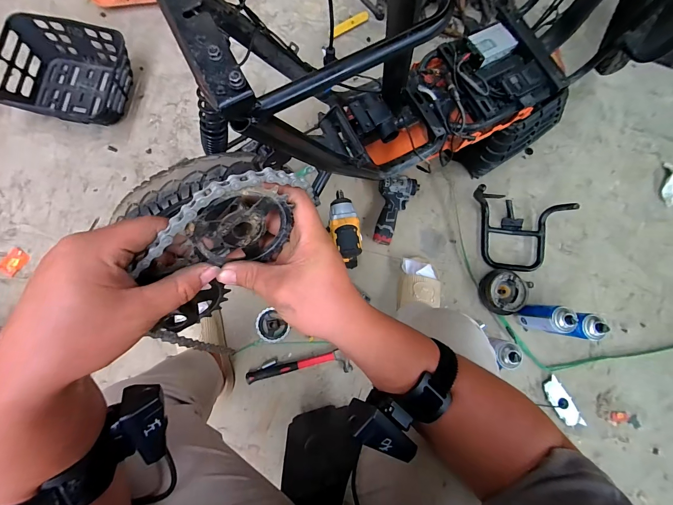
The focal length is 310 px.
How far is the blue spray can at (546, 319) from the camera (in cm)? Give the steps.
Edge pixels: (516, 317), (578, 320)
Actual span ≈ 15.5 cm
Span in the image = √((578 - 516)² + (320 - 317)²) = 62 px
Depth = focal length · actual span / span in the image = 310 · 15.5 / 62 = 77.5 cm
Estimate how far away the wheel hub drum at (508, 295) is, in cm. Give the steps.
Edge pixels: (478, 286), (532, 286)
Actual span ≈ 15.2 cm
Span in the image = 532 - 478 = 54 px
Depth = focal length · actual span / span in the image = 310 · 15.2 / 54 = 87.3 cm
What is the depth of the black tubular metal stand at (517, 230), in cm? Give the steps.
Edge pixels: (479, 205), (579, 205)
Actual span ≈ 27.4 cm
Span in the image = 579 - 479 = 100 px
Depth = focal length · actual span / span in the image = 310 · 27.4 / 100 = 84.9 cm
